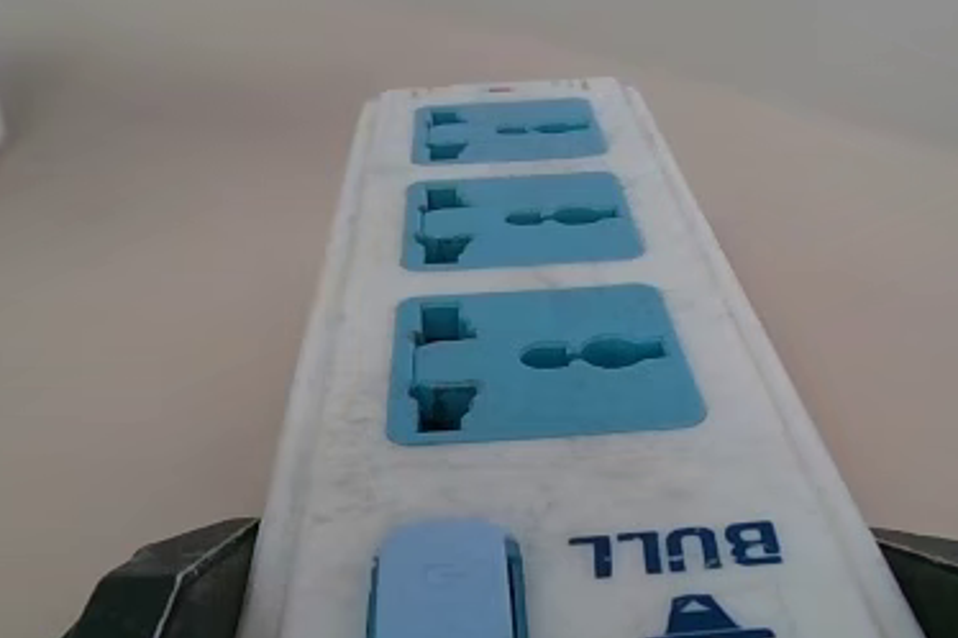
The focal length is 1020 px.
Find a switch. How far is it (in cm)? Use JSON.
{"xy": [441, 621], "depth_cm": 7.2}
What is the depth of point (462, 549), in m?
0.077
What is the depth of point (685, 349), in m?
0.107
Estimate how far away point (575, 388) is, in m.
0.102
